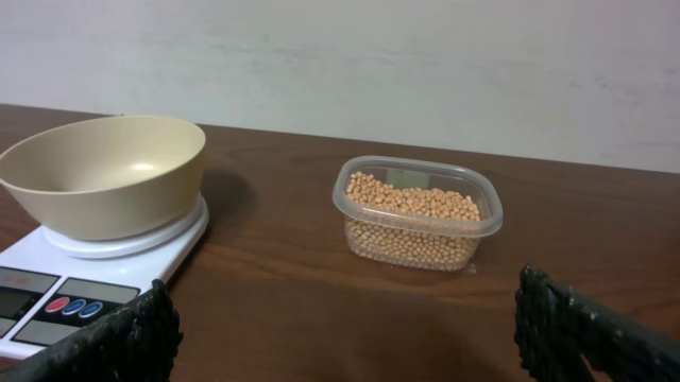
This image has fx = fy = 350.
Of the spot at column 631, row 282 and the spot at column 582, row 183, nearest the camera position is the spot at column 631, row 282.
The distance from the camera to the spot at column 102, row 334 is 2.8 in.
Of the spot at column 475, row 20 and the spot at column 123, row 296, the one farther from the camera is the spot at column 475, row 20.
As the crow flies, the spot at column 487, row 246 to the spot at column 123, row 296 is 14.0 in.
The segment joining the spot at column 475, row 20 and the spot at column 102, row 334 has a length of 22.7 in.
The camera is separated from the spot at column 387, row 354 by 10.4 in.
A string stretched from the spot at column 387, row 354 to the spot at column 582, row 183 would measure 17.7 in.
The image puts the spot at column 487, row 246 at a depth of 15.1 in.
